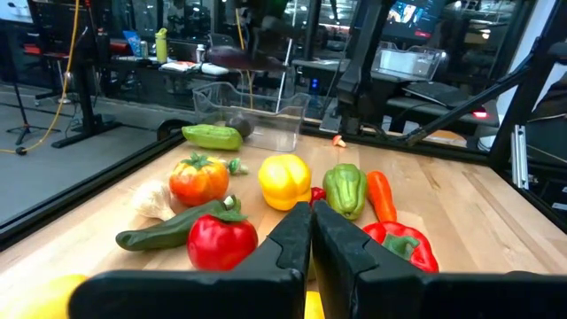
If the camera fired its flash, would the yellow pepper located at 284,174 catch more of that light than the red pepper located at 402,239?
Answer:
no
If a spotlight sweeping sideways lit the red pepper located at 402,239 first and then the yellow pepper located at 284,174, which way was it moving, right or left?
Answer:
left
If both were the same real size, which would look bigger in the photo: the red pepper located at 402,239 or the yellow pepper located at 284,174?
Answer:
the red pepper
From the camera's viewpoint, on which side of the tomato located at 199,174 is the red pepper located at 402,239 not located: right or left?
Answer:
left
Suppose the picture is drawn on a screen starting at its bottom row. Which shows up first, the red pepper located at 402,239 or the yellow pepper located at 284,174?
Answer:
the red pepper
